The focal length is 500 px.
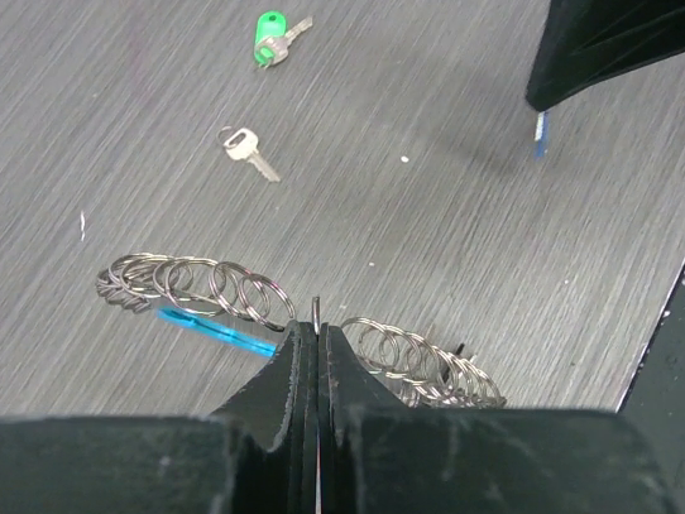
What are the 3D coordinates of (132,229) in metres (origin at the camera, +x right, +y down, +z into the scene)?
(-0.152, -0.020, 0.353)

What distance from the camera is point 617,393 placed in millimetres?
296

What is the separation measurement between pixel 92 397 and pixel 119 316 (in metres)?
0.055

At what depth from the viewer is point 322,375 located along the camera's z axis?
9.9cm

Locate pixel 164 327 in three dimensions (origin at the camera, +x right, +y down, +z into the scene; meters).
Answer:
(-0.120, 0.048, 0.329)

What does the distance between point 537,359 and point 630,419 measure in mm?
61

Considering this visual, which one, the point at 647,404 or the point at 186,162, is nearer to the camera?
the point at 647,404

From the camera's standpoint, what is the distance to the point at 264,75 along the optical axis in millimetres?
382

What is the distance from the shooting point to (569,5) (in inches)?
8.43

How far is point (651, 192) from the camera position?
1.091ft

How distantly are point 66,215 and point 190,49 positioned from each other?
0.162 m

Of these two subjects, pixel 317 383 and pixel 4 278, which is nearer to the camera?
pixel 317 383

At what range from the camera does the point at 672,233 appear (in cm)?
32.4

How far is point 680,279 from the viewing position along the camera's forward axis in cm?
31.5

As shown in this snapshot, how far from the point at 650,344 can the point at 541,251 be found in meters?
0.084

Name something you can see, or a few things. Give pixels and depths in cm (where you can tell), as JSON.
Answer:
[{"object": "counter", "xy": [427, 217], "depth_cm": 33.8}, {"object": "blue key", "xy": [537, 133], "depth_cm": 34.6}, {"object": "keyring", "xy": [193, 280]}]

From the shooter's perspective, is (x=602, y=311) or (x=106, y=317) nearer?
(x=602, y=311)

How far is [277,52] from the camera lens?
1.256ft
